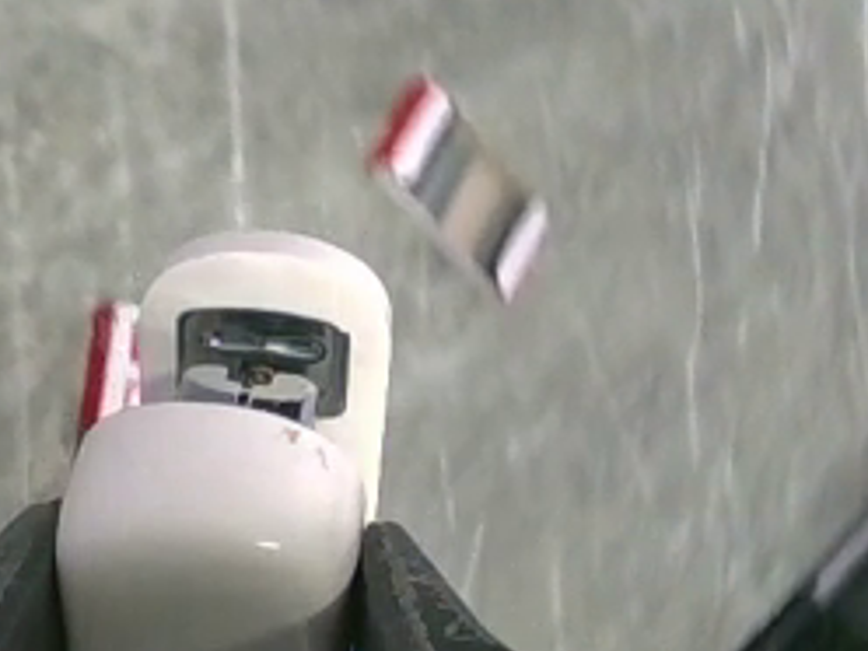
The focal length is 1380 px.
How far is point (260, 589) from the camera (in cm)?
12.7
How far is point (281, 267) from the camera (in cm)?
15.3
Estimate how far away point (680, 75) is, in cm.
54.6
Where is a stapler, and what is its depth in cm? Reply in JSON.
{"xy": [222, 582], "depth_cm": 12.7}
